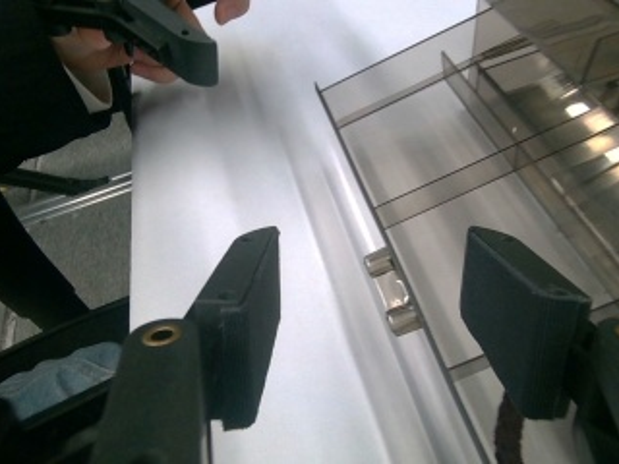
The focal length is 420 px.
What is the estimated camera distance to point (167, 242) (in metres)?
0.246

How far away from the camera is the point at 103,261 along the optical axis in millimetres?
1165

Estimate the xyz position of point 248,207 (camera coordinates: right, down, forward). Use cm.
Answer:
(-3.5, -1.4, 24.8)

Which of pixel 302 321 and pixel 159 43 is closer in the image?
pixel 159 43

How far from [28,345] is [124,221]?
0.834 m

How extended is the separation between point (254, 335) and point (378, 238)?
5.90 inches

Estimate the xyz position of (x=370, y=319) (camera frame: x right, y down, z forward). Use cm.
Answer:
(2.8, 4.1, 19.3)

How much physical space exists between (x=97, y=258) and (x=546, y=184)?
47.39 inches

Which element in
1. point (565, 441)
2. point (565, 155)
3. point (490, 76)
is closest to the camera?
point (565, 441)

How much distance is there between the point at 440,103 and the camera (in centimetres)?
26.2

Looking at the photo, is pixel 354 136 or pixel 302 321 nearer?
pixel 302 321

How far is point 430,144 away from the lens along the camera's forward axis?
0.245 m

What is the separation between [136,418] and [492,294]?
6.8cm

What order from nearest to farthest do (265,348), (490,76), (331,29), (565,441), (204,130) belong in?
1. (265,348)
2. (565,441)
3. (490,76)
4. (204,130)
5. (331,29)

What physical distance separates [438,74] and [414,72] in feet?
0.052

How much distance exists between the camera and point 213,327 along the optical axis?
70mm

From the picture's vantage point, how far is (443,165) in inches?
9.20

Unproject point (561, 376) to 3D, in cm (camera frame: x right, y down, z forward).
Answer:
(4.4, 2.5, 7.1)

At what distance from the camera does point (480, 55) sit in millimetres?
219

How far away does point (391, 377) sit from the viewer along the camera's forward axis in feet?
0.579

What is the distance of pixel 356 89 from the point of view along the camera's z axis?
28.6 centimetres

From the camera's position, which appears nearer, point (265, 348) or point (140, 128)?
point (265, 348)

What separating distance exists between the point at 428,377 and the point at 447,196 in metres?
0.097
